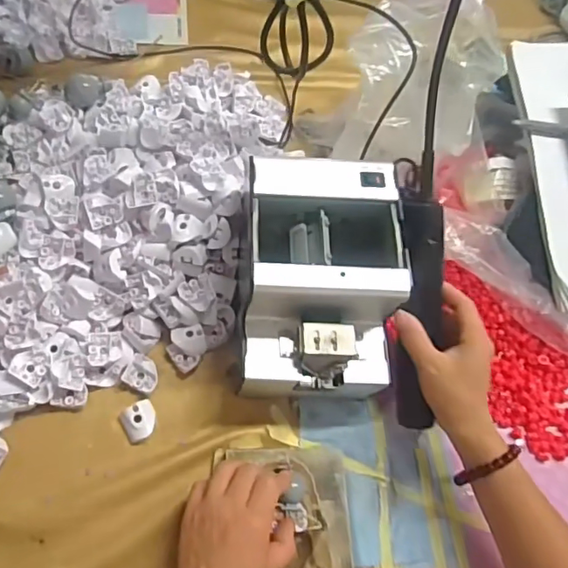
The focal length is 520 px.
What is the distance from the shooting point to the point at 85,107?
1.901ft

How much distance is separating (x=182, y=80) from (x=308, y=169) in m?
0.24

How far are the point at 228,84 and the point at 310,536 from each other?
49.8 cm

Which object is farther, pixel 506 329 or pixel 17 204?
pixel 506 329

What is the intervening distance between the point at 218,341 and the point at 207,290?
0.177 feet

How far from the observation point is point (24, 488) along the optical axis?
44.9 cm

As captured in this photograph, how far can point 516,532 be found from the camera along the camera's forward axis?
0.46 metres

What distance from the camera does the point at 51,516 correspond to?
0.45m

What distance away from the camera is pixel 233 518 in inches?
15.84

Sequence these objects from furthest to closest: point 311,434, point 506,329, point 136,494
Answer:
point 506,329
point 311,434
point 136,494

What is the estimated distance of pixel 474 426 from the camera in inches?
18.18

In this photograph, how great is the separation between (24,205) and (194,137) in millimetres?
183

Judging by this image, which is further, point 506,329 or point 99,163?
point 506,329

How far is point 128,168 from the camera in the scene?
0.51 meters

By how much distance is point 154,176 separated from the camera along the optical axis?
0.49m

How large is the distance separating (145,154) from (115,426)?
273 millimetres

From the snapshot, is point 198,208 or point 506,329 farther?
point 506,329

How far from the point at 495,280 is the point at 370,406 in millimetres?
173

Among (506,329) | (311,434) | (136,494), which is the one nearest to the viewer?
(136,494)

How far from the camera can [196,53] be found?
2.150 feet

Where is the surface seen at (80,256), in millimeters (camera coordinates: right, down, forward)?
(-203, -29, 487)

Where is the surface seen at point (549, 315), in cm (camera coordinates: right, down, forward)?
(24.9, 2.7, 55.9)

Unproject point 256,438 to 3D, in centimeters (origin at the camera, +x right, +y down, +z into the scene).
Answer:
(-3.3, 14.2, 50.3)
